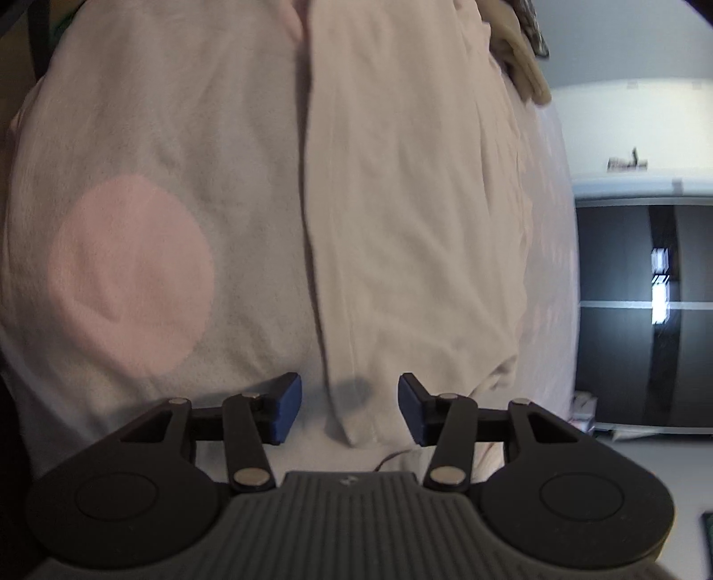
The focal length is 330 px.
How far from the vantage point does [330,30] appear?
156mm

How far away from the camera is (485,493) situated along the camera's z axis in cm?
5.0

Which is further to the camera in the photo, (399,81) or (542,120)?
(542,120)

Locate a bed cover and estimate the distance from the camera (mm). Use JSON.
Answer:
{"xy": [147, 147], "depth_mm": 102}

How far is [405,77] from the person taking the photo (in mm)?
205

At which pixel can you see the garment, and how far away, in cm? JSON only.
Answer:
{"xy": [410, 200], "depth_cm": 20.8}

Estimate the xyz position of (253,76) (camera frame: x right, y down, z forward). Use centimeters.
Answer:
(-4.7, -10.8, 13.0)

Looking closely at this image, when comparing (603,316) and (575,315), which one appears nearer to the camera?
(575,315)

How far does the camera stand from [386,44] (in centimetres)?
19.1

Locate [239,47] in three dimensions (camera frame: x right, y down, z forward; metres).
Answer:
(-0.054, -0.124, 0.122)

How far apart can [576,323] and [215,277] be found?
4.892ft

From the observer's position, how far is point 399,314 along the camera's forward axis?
0.671ft

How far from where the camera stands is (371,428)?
7.47 inches

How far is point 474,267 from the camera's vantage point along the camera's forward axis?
0.794ft

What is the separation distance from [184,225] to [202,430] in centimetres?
7.7

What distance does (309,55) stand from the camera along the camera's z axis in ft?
0.491

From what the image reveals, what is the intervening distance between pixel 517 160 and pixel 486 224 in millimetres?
237

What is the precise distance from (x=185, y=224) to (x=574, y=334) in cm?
142.8

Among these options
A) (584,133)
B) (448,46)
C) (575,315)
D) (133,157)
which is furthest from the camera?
(584,133)
